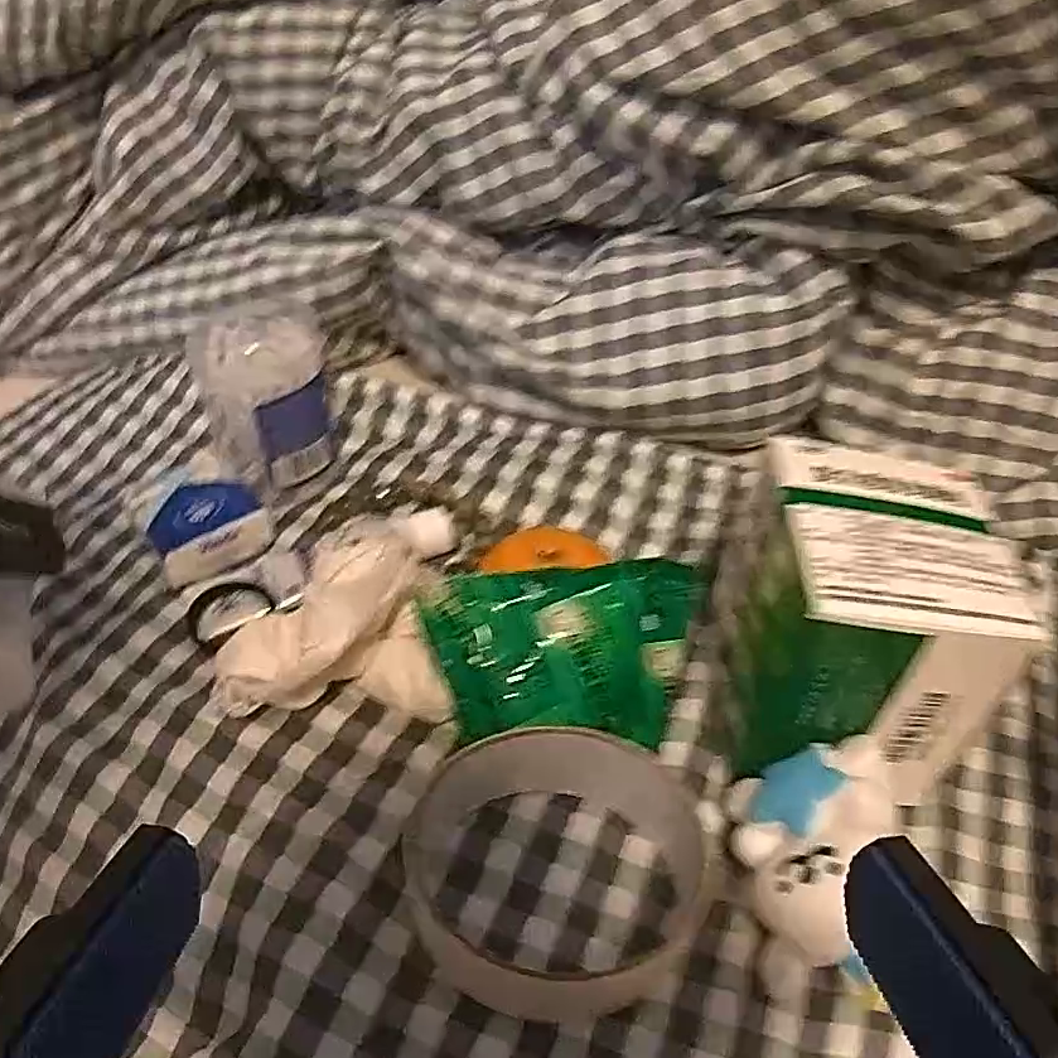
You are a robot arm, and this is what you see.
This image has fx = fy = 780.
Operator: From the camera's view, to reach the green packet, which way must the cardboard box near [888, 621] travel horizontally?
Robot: left
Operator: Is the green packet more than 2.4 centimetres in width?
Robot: yes
